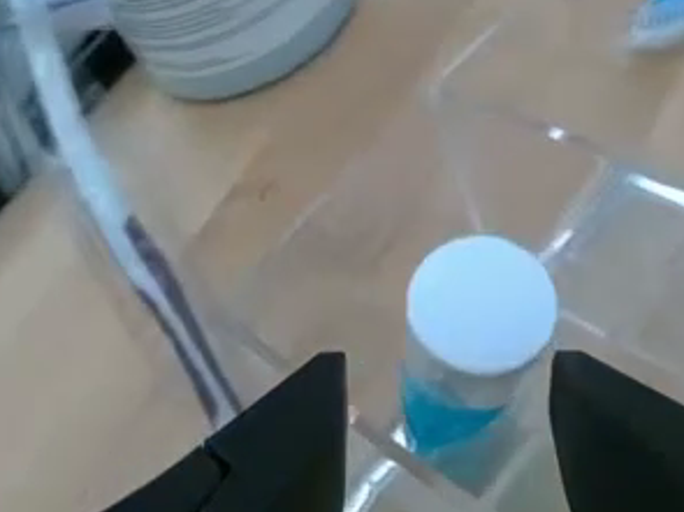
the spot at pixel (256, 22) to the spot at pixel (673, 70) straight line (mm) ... 159
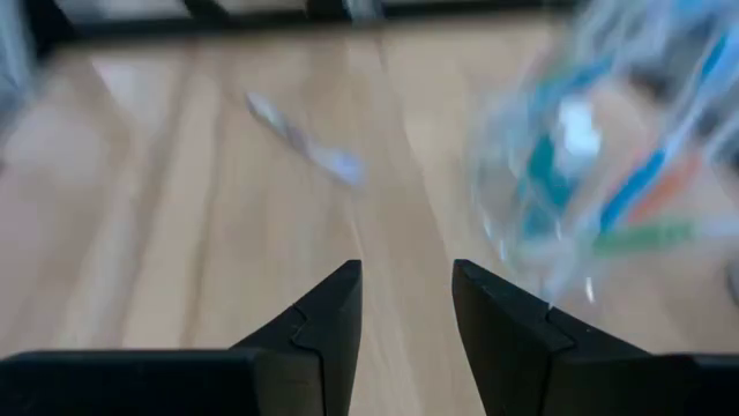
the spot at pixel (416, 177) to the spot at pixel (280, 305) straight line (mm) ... 165
